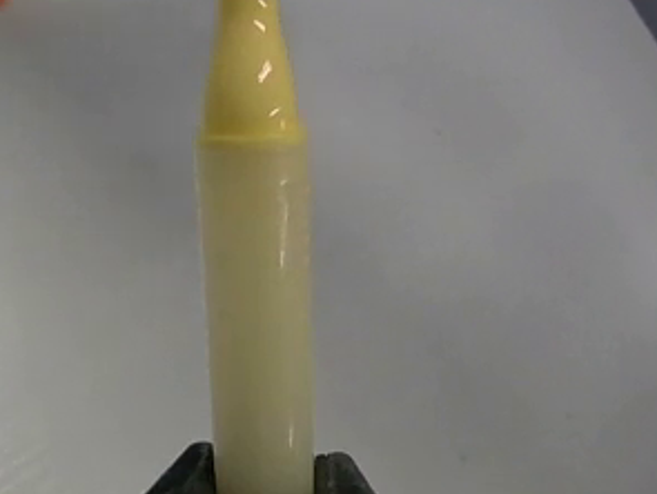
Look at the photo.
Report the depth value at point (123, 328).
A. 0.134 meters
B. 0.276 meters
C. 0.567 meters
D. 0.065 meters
B. 0.276 meters
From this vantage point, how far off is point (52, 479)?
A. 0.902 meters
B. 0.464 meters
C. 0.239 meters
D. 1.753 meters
C. 0.239 meters
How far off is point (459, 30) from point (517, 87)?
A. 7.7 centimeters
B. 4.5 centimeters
B. 4.5 centimeters
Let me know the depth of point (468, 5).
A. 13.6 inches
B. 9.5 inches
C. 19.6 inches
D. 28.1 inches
C. 19.6 inches
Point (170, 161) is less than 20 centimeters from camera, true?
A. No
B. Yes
A. No
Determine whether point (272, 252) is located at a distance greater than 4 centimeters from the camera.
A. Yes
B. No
A. Yes
